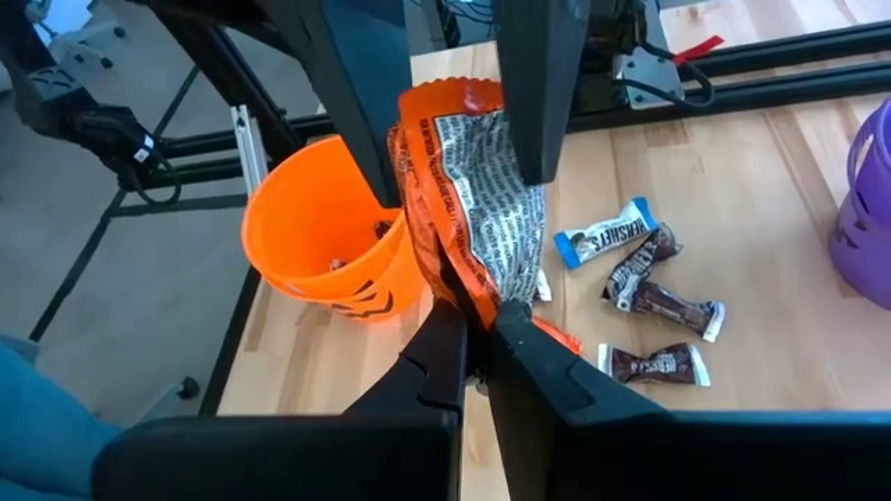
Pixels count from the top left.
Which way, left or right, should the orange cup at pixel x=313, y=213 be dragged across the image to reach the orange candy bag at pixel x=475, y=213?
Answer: right
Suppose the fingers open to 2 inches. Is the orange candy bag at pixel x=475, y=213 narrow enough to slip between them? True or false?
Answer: true
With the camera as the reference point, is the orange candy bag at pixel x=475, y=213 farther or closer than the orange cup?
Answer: closer
